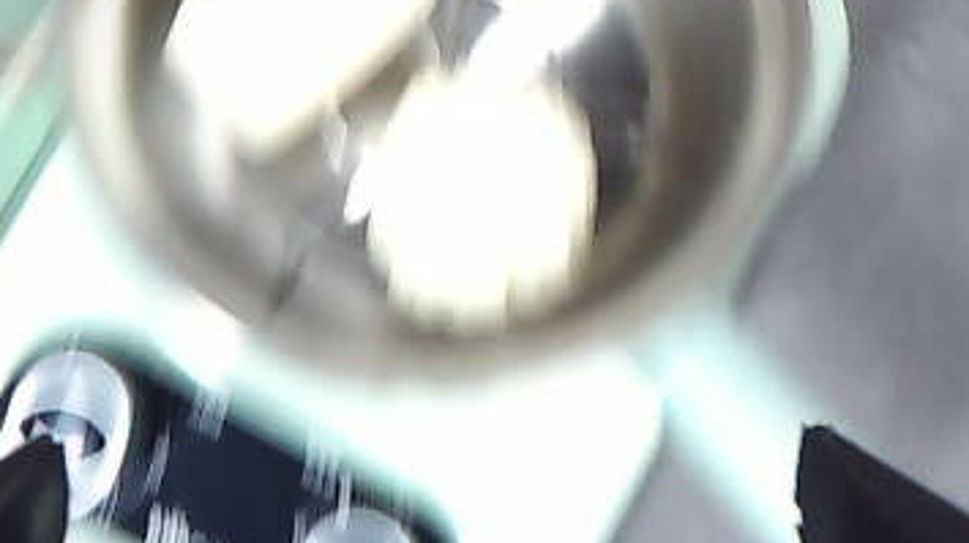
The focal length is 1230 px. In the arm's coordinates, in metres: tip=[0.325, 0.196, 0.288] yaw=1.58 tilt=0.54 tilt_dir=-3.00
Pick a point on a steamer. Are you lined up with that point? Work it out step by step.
Steamer: pixel (724, 4)
Going straight down, the gripper lands at: (487, 413)
Offset right in the picture ≈ 0.051 m
Offset up in the picture ≈ 0.086 m
Picture right, in the arm's axes = (cos(yaw), sin(yaw)) = (cos(1.58), sin(1.58)) = (-0.009, 1.000)
Picture up, in the arm's axes = (-sin(yaw), cos(yaw)) = (-1.000, -0.009)
Move = offset right × picture right + offset up × picture up = 0.051 × (-0.009, 1.000) + 0.086 × (-1.000, -0.009) = (-0.086, 0.050) m
New position = tip + move = (0.325, 0.196) + (-0.086, 0.050) = (0.239, 0.246) m
Distance to move = √((-0.086)² + 0.050²) = 0.099 m
Lined up (within 0.02 m)? 0.099 ≥ 0.02, so no
